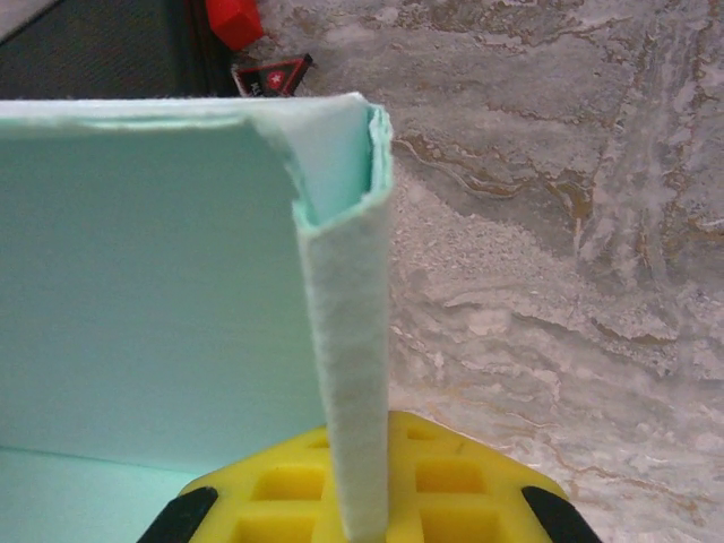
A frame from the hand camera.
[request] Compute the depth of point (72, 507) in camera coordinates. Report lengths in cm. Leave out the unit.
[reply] 12.3
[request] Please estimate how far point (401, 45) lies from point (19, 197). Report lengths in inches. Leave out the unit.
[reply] 11.0
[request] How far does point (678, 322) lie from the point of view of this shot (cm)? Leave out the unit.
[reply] 22.5
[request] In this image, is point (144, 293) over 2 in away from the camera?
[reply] Yep.
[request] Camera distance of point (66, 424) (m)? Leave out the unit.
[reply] 0.120
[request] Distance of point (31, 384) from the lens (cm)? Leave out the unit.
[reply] 11.3
